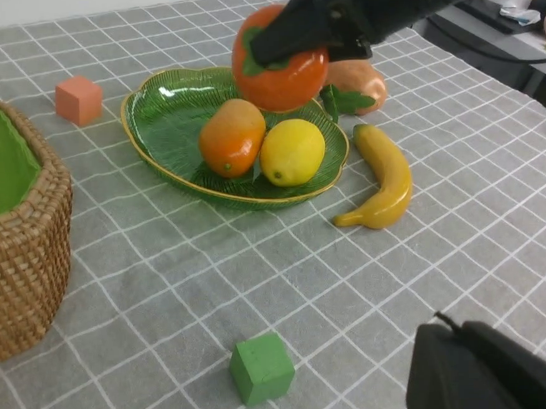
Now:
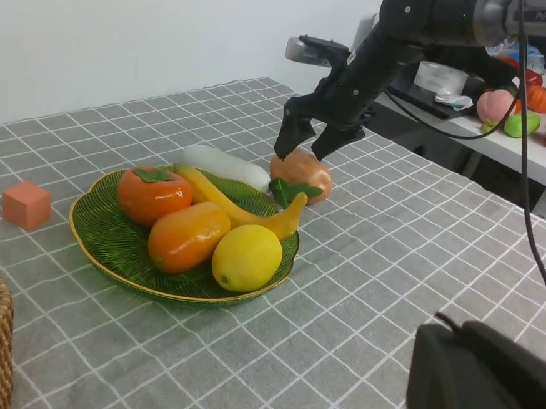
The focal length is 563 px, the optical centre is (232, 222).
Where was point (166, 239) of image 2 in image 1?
[216, 136]
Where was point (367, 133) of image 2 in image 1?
[425, 44]
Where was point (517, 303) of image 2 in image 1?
out of view
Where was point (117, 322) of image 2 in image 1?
[167, 217]
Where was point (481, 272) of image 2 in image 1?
[535, 191]
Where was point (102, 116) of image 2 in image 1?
[151, 16]
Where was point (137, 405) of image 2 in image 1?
[185, 294]
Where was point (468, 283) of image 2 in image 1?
[520, 202]
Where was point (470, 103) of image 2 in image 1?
[537, 18]
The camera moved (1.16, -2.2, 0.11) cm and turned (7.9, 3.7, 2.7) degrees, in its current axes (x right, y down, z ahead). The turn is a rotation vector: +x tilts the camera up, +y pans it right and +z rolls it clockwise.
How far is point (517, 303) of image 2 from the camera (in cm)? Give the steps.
Match in image 1: out of view, so can't triangulate
Depth ≈ 73.0 cm
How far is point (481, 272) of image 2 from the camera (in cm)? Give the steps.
Match in image 1: (535, 191)
Lens distortion: small
Corrected for the turn = (535, 191) rotated by (-7.9, -3.7, -2.7) degrees = (490, 256)
Shift in y = 256 - 272 = -16 px
Pixels from centre = 256 - 222 = 34 px
Depth = (focal length * move down - pixels from centre * move ahead) / shift = (563 * (-2.2) - 34 * 0.11) / (-16) = (-1238.6 - 3.74) / (-16) = -1242.34 / (-16) = 77.6 cm
